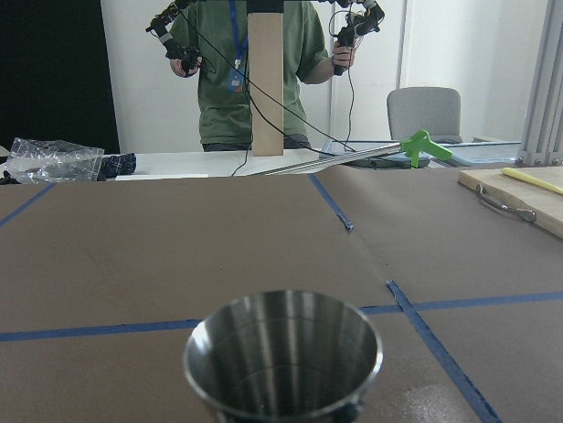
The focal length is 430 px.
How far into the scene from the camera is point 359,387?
0.534 ft

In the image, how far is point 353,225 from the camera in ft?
1.589

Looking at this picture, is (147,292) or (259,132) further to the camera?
(259,132)

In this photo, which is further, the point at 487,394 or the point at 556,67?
the point at 556,67

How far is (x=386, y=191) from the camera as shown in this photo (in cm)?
60.2

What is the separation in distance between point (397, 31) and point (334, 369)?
2.631 metres

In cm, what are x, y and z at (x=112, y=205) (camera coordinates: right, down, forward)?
(-22.1, -0.8, 55.5)

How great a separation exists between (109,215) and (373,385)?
1.287 ft

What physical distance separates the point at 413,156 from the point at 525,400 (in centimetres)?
84.7

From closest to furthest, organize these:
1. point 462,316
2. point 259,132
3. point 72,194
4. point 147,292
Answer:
point 462,316 < point 147,292 < point 72,194 < point 259,132

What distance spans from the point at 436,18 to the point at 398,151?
1.877 meters

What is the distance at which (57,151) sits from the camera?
90.6 cm

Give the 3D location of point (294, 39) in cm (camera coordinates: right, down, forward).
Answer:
(5.0, -64.3, 160.4)

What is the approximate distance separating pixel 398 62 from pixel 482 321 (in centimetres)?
249.4

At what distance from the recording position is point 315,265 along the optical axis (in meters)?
0.395

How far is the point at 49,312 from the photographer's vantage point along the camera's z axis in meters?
0.324

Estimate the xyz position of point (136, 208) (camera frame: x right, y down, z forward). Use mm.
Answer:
(-187, -4, 547)

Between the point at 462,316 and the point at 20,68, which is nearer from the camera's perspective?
the point at 462,316

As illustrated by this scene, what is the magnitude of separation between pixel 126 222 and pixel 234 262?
172mm

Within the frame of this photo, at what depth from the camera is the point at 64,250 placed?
427 millimetres

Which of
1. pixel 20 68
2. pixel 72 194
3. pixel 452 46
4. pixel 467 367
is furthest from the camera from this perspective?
pixel 452 46

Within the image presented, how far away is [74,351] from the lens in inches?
11.05

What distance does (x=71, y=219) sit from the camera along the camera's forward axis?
509mm
